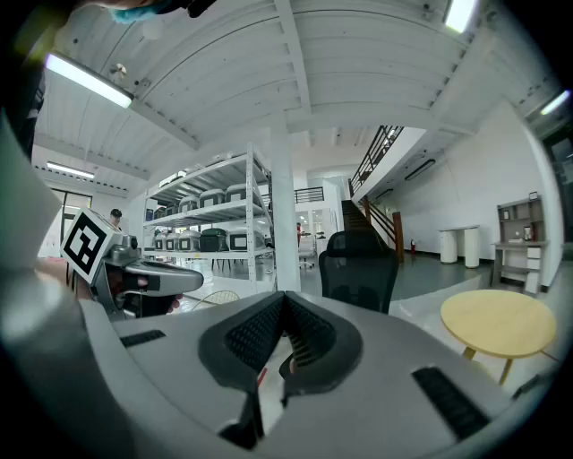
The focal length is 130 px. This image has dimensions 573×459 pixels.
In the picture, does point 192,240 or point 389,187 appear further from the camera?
point 389,187

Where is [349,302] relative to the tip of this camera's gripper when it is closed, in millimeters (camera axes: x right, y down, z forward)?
(403, 425, 638)

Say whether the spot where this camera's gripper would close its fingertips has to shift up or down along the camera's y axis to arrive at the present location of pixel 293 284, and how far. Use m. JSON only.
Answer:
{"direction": "down", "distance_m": 0.557}

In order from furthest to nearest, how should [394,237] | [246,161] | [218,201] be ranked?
1. [394,237]
2. [218,201]
3. [246,161]

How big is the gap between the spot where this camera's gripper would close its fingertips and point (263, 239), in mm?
1265

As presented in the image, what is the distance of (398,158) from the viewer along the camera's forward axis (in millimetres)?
2302

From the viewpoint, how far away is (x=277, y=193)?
147.9 cm

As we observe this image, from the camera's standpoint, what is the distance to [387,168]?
2906mm

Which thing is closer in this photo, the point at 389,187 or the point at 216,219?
the point at 216,219

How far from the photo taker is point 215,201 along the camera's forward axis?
50.59 inches

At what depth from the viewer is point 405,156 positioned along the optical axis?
6.952ft

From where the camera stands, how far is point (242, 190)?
3.996ft

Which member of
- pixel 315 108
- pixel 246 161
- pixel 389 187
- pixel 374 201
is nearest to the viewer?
pixel 246 161

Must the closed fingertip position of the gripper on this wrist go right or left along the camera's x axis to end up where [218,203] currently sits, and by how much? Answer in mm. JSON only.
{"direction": "left", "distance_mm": 690}

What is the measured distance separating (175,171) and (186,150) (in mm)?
519

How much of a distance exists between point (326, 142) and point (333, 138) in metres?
0.606

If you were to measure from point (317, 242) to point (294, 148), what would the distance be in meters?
5.678

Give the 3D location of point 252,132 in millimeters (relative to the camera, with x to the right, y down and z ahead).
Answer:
(-523, -1419, 1745)

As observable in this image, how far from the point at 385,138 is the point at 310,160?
15.777 ft

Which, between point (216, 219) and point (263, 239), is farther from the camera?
point (216, 219)

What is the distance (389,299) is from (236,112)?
2.538 m

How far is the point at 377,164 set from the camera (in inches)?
144.74

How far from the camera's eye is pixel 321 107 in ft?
4.756

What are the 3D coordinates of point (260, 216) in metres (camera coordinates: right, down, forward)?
(-0.329, -0.129, 1.630)

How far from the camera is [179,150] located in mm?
1963

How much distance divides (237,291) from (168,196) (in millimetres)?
1698

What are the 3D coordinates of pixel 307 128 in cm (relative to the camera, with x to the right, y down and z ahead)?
(29.1, -139.1, 165.1)
